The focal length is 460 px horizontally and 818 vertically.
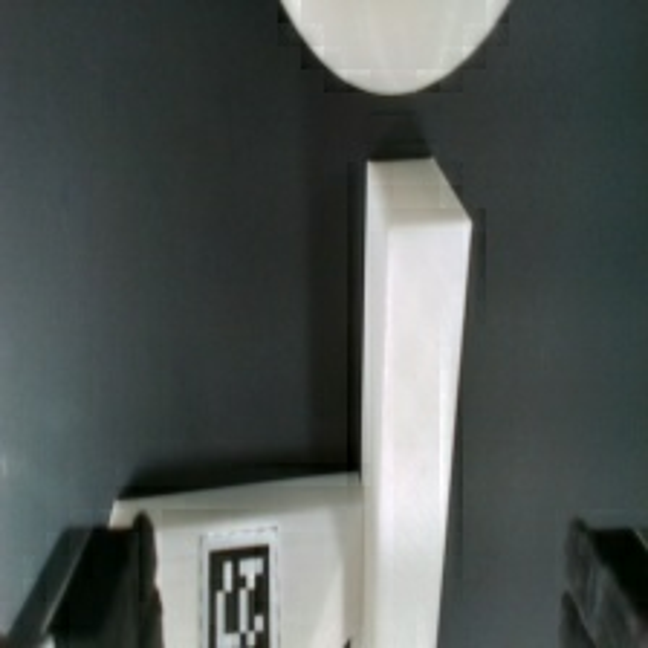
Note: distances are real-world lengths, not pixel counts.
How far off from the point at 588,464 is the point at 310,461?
0.107 meters

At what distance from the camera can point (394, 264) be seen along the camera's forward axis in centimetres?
11.2

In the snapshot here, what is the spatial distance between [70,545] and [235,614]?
0.085 m

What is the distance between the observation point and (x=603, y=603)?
0.072 meters

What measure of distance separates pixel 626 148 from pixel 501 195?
4.0cm

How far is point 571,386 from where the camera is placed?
0.545ft

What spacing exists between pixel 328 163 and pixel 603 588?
0.091m

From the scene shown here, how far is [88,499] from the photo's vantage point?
0.515 feet

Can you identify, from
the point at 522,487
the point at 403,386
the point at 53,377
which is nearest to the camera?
the point at 403,386

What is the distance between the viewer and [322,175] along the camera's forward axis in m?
0.136

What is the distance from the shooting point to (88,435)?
0.494 feet

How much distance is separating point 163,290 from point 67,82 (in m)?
0.040

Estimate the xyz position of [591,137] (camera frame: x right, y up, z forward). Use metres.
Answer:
(0.081, 0.032, 0.142)

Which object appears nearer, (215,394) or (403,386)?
(403,386)

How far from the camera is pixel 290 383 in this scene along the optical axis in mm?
154

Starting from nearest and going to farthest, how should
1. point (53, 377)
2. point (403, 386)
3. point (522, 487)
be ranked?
point (403, 386), point (53, 377), point (522, 487)

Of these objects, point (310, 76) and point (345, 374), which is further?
point (345, 374)

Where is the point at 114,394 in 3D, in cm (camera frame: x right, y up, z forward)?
(-6.9, -1.4, 14.8)

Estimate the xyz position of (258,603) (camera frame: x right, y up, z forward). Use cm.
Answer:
(-2.3, -5.3, 15.3)

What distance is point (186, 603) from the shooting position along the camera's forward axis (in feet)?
0.493

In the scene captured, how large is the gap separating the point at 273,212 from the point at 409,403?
0.169ft

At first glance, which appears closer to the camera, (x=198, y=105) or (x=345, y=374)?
(x=198, y=105)

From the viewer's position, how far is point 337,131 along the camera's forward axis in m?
0.133
